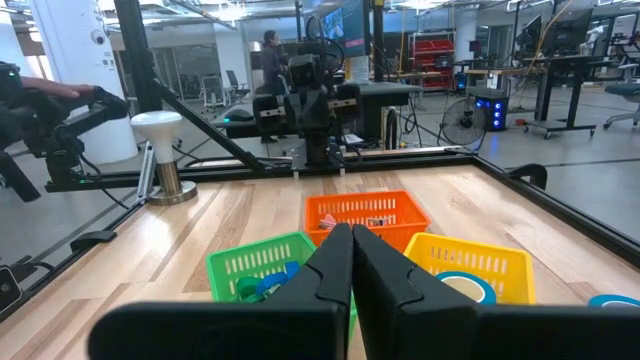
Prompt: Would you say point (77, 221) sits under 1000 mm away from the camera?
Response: No

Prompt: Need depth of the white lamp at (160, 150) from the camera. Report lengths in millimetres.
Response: 631 mm

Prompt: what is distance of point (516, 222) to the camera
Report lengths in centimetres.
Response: 49.0 cm

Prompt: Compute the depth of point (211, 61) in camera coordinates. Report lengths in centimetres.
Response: 395.3 cm

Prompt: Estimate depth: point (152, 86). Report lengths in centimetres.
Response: 67.7 cm

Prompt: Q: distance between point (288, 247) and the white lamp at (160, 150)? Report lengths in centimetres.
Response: 39.5 cm

